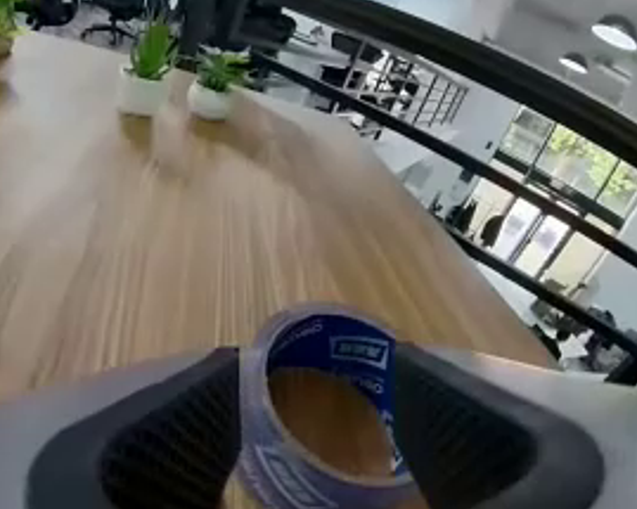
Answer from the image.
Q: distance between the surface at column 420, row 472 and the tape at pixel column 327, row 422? 7.6 centimetres
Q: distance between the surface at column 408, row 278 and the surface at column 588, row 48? 626.4 centimetres
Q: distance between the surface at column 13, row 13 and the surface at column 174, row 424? 49.5 centimetres
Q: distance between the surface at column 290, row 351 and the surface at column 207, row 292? 6.6 centimetres
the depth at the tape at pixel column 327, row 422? 17.5 centimetres
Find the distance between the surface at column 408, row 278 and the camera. 31.1 centimetres
